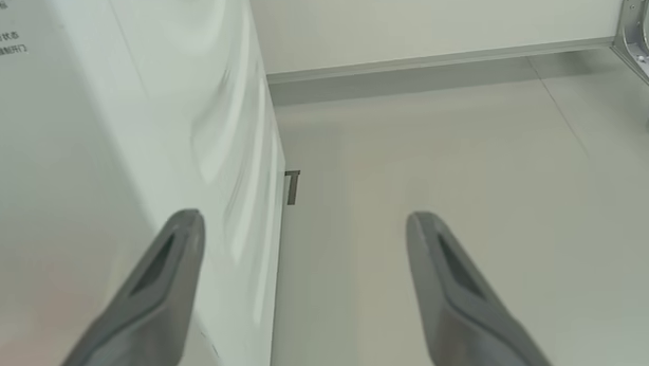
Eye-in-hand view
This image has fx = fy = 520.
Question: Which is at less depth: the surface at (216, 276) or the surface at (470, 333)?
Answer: The surface at (470, 333).

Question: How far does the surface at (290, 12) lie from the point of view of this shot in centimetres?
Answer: 83.2 cm.

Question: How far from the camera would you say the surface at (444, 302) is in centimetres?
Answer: 8.9 cm.

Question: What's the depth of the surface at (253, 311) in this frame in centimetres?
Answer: 49.3 cm.

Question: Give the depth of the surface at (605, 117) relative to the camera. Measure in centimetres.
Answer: 83.6 cm.

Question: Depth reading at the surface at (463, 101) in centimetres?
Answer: 93.1 cm.

